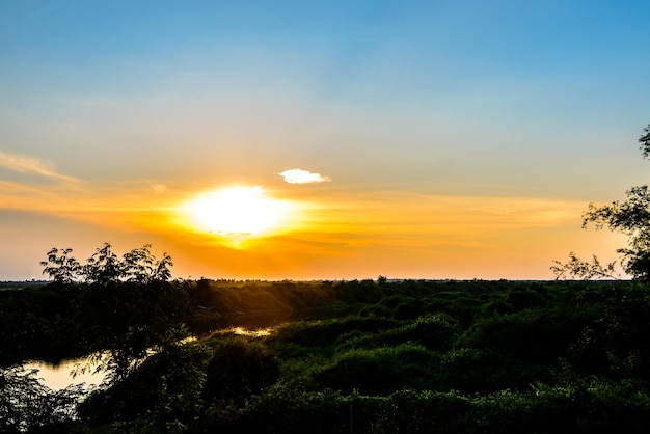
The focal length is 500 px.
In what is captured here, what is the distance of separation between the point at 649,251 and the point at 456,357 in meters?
15.9

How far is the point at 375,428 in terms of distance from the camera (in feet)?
60.3

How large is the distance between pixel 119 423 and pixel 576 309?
1470 inches

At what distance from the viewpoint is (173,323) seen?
16609 mm

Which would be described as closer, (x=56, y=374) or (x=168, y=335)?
(x=168, y=335)

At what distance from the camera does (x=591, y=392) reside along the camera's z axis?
19.4 m

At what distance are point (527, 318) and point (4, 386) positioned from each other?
37.7m

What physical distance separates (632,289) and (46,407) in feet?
79.4

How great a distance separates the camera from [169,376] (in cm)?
1595

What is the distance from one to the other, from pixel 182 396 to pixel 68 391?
3769mm

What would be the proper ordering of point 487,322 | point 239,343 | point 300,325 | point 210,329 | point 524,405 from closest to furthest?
point 524,405, point 239,343, point 487,322, point 300,325, point 210,329

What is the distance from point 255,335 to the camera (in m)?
57.4

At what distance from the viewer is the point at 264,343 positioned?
52.6 meters

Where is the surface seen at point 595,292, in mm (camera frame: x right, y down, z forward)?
(12971, 3610, 24016)

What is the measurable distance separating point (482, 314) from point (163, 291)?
51950 mm

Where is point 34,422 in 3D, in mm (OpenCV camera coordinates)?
(-9105, 6433, 15711)

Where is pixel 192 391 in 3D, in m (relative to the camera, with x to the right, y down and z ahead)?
(-4.34, 5.73, 16.41)

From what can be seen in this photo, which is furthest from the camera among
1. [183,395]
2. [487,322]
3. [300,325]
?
[300,325]

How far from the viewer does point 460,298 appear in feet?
262

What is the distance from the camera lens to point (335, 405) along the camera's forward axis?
2078 cm

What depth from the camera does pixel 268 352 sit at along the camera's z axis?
119 feet

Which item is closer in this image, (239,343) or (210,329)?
(239,343)

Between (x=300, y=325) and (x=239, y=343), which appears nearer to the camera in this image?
(x=239, y=343)
